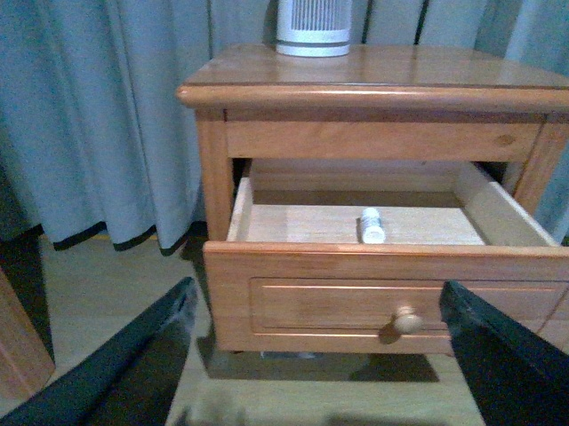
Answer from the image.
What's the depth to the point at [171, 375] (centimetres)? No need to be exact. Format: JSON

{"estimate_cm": 9}

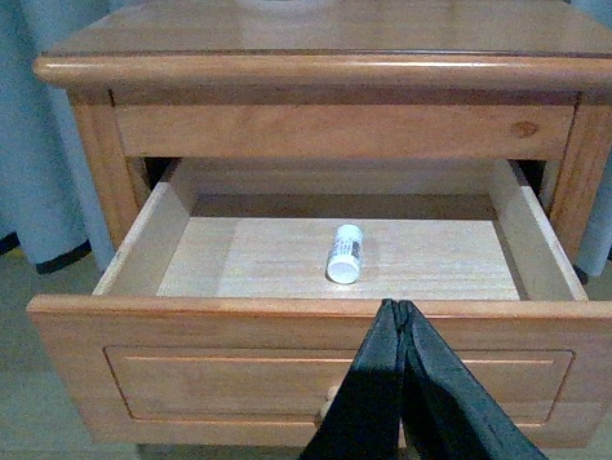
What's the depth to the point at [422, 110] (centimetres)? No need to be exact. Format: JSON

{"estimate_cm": 41}

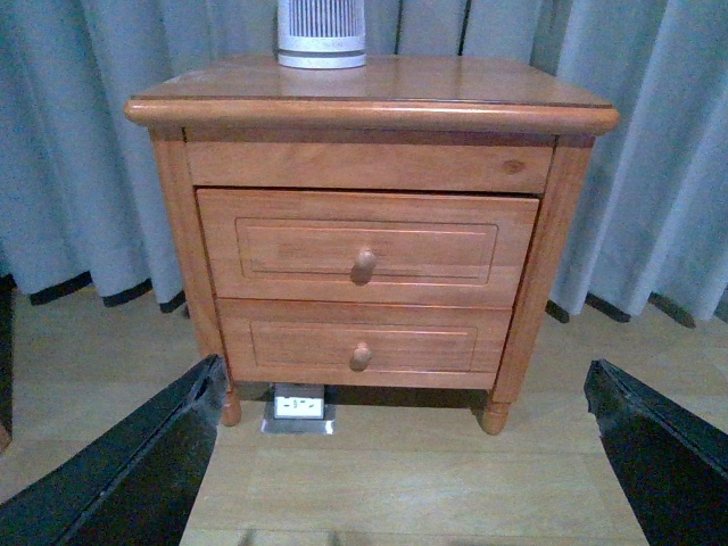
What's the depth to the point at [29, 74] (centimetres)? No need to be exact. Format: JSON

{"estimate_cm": 71}

